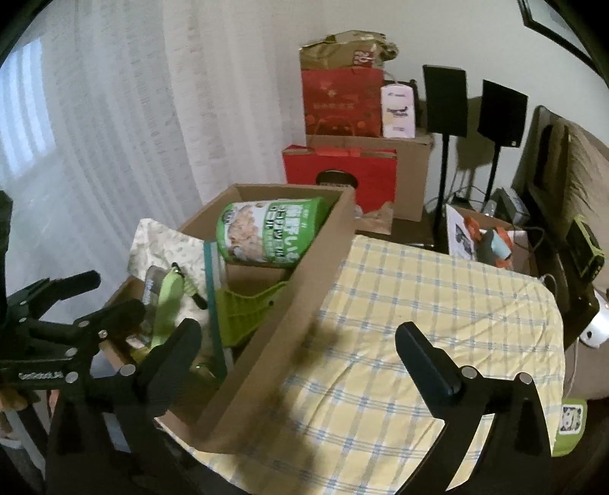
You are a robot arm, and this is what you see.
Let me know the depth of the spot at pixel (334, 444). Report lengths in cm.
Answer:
Looks like 16.6 cm.
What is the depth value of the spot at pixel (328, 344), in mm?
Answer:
About 256 mm from the camera.
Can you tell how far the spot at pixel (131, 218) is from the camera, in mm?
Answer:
That's 373 mm.
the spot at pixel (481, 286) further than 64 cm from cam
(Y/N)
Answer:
N
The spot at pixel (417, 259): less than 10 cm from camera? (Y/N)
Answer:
N
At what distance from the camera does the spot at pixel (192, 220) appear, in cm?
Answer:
Close to 35.1 cm.
